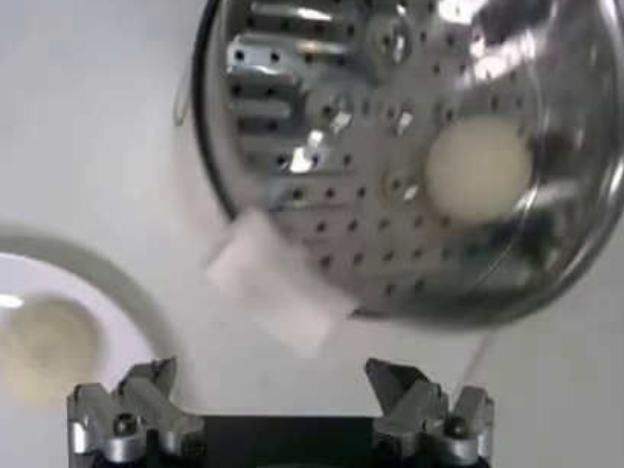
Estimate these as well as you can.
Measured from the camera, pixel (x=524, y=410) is 57.1 cm away.
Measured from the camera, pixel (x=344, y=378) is 49.2 cm away.
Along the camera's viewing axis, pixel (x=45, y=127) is 40.4 cm out.
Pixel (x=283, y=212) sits 33.2 cm from the camera.
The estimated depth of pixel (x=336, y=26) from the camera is 35.9 cm.
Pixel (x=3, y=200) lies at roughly 38.5 cm from the camera.
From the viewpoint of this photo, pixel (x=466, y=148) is 36.5 cm away.
